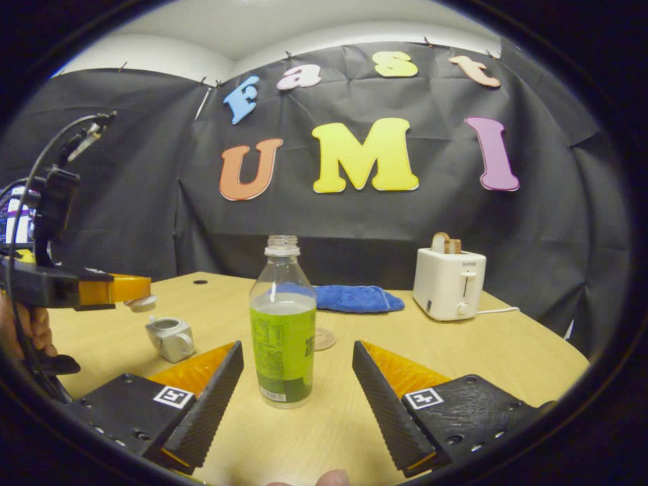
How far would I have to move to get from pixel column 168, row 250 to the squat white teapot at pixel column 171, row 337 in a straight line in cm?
91.1 cm
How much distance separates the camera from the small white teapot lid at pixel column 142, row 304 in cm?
19.2 cm
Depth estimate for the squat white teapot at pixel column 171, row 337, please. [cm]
21.9 cm
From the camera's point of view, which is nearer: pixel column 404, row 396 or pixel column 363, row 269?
pixel column 404, row 396
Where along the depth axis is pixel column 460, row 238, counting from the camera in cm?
57.4 cm
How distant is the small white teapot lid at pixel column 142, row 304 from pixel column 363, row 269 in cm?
61.1 cm
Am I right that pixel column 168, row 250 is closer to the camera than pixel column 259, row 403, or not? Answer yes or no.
no
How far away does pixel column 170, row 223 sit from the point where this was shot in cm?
93.0 cm
